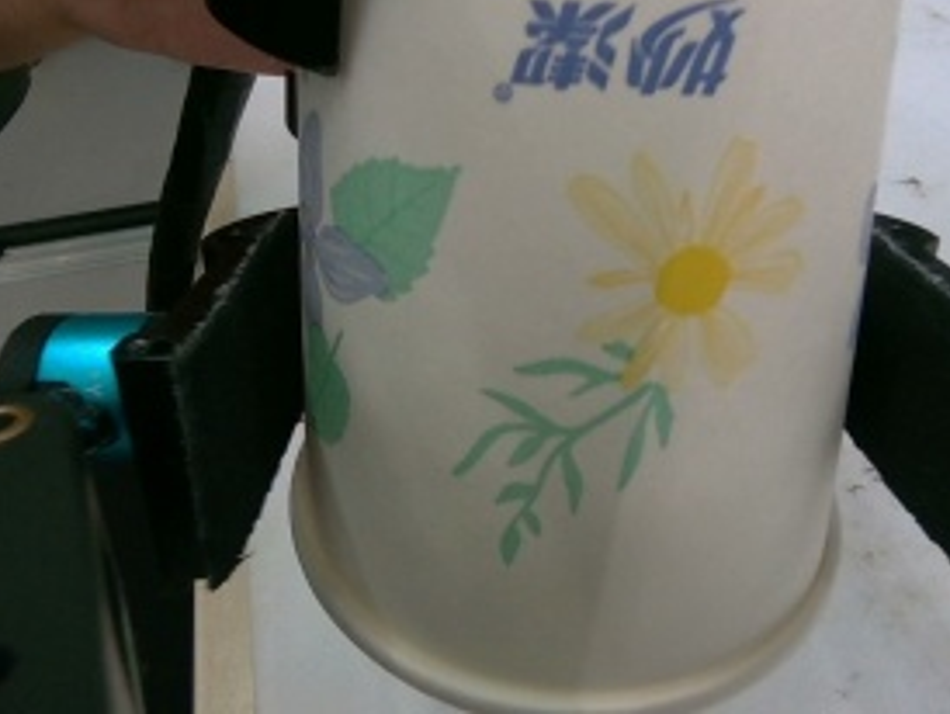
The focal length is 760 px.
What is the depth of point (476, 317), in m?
0.071
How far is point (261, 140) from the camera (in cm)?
34.9
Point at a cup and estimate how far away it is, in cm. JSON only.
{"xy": [580, 282], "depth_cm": 6.9}
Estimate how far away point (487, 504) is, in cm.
7.7
